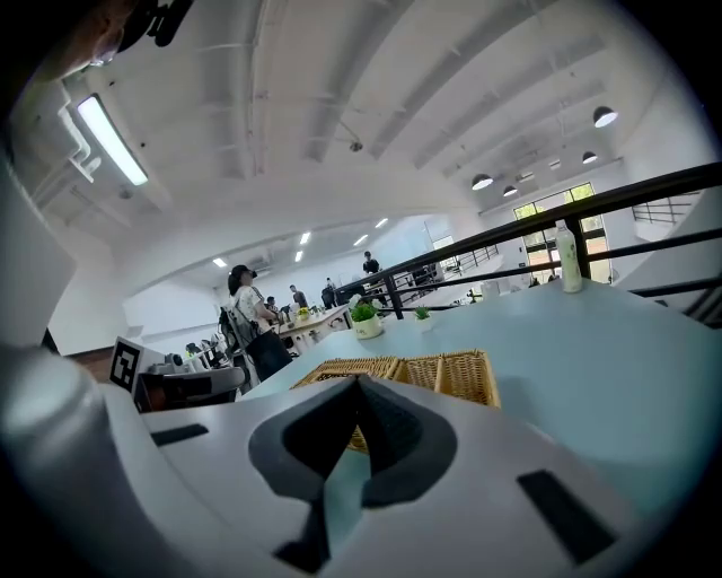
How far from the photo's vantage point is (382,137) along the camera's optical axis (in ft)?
9.217

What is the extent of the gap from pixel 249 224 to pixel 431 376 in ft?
9.967

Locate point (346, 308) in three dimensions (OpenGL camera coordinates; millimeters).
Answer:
(-187, -207, -2291)

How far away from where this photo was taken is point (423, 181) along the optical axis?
407.6 centimetres

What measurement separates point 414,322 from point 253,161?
3.195 meters

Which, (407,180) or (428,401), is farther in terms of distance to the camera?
(407,180)

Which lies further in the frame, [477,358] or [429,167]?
[429,167]

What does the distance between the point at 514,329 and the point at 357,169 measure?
13.200ft

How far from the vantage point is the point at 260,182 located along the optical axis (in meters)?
2.378

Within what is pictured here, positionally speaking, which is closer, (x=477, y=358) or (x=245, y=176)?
(x=477, y=358)

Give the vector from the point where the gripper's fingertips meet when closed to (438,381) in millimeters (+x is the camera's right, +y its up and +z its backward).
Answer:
(103, -56, -82)

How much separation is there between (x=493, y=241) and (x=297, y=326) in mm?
1958

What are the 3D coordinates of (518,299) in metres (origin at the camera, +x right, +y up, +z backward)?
(0.535, -0.021, -0.458)

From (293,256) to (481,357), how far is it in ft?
20.536

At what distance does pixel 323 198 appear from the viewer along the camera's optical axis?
2.851 meters

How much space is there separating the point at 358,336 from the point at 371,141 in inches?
158.98

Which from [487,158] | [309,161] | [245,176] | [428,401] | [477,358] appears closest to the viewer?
[428,401]

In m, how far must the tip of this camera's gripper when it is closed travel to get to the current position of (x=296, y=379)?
0.515

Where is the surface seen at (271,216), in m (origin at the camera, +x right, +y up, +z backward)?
(-1.452, 1.257, -2.450)

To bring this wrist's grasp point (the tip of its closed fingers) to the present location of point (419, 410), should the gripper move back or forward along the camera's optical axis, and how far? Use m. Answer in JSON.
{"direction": "back", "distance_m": 0.035}

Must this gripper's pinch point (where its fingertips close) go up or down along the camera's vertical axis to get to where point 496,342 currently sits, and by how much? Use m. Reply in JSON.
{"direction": "down", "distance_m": 0.059}

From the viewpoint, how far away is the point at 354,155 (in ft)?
10.233

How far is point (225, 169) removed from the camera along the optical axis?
6.580 ft

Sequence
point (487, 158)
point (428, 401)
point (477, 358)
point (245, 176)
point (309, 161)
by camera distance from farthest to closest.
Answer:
point (487, 158) > point (309, 161) > point (245, 176) > point (477, 358) > point (428, 401)

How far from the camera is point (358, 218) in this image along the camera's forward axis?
123.06 inches

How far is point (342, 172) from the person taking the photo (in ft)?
10.064

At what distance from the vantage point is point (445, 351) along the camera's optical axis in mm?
385
